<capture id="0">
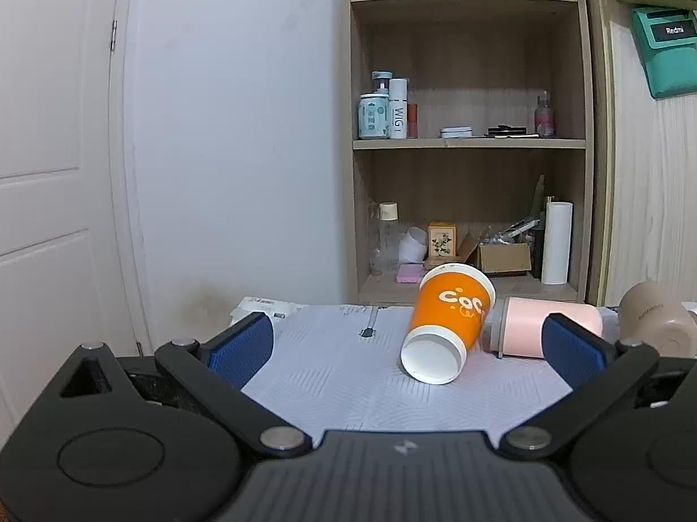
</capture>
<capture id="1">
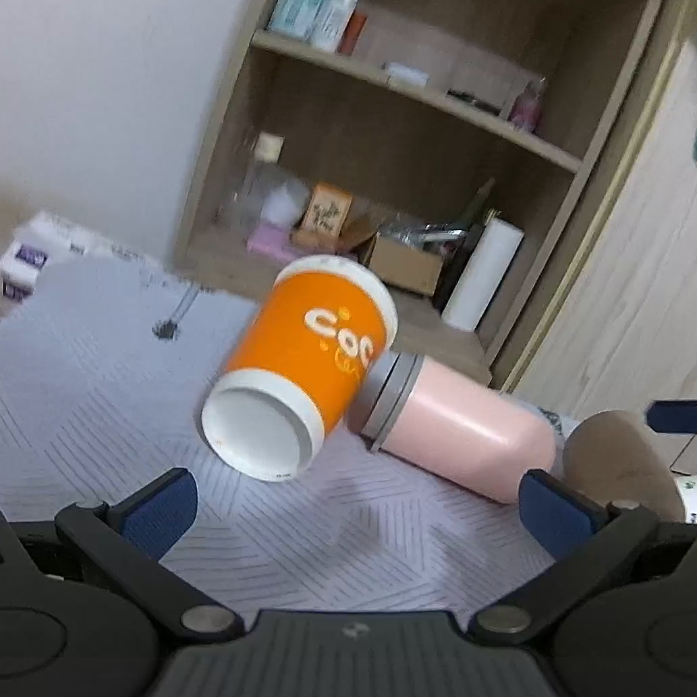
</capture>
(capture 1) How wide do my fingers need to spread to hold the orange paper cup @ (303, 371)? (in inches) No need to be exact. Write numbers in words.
three inches
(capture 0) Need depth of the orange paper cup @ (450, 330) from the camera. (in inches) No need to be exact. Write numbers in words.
fifteen inches
